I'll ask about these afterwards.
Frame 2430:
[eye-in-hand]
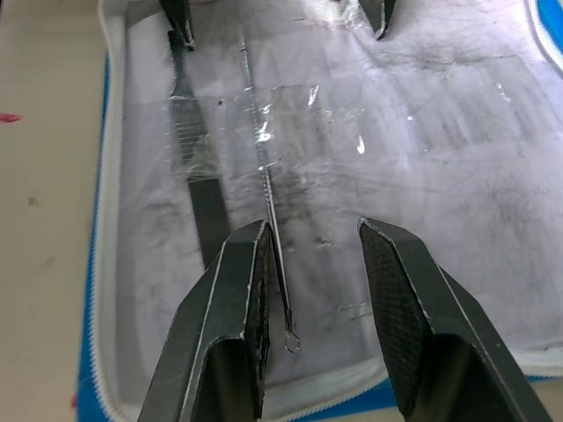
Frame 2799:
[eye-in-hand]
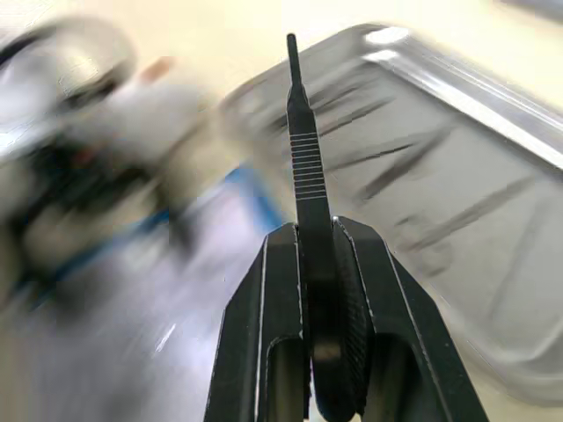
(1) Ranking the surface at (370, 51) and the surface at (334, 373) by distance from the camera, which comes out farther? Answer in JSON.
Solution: {"answer": "surface at (370, 51)"}
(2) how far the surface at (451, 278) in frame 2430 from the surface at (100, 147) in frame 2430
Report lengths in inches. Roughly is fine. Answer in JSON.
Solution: {"answer_in": 4}
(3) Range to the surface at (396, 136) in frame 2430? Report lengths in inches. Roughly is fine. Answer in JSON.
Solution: {"answer_in": 5}
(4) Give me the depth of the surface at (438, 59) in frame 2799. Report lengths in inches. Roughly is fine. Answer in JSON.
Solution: {"answer_in": 12}
